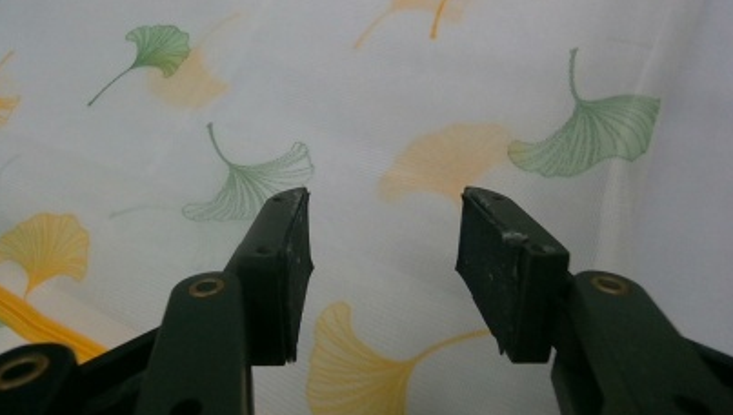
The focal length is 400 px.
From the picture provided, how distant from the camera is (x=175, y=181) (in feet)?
0.570

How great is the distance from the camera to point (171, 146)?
0.596ft

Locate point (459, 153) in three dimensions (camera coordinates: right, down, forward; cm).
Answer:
(3.6, -2.1, 15.4)

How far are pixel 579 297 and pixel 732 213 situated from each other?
0.106 metres

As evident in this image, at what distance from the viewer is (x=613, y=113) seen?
0.147 m

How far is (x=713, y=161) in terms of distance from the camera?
0.451 feet

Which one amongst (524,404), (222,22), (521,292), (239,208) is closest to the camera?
(521,292)

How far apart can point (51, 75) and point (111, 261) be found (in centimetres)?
13.2

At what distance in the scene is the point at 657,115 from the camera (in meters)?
0.145

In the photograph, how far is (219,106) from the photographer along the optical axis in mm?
187

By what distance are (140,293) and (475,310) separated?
12.8 cm

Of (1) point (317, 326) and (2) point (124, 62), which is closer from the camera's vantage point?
(1) point (317, 326)

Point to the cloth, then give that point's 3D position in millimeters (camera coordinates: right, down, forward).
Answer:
[361,90], at (-2, -52, 175)

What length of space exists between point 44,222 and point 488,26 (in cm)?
21.9

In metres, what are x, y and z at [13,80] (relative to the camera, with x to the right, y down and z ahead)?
(-0.203, -0.073, 0.224)

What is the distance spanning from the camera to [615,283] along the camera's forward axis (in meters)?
0.070

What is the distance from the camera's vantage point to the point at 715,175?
0.445 feet

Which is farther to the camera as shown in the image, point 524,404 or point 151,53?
point 151,53
